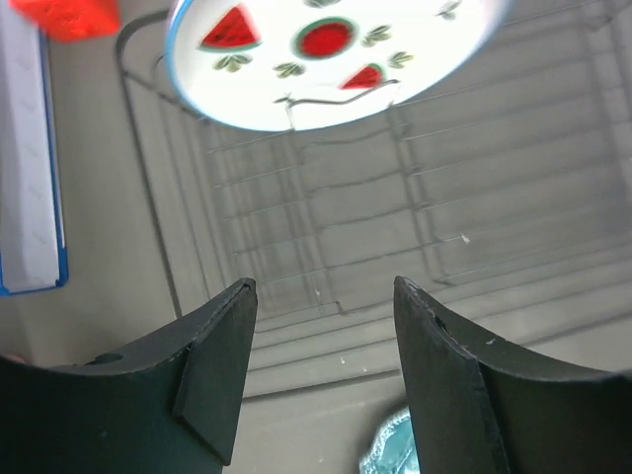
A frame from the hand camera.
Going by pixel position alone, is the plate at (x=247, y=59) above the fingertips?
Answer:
Yes.
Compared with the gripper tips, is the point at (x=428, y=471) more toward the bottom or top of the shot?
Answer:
Bottom.
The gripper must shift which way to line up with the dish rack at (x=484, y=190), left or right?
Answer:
right
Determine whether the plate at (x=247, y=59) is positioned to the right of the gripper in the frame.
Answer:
No.
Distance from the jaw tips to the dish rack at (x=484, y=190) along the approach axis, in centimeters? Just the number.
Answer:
17.6
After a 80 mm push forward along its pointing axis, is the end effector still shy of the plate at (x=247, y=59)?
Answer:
Yes.
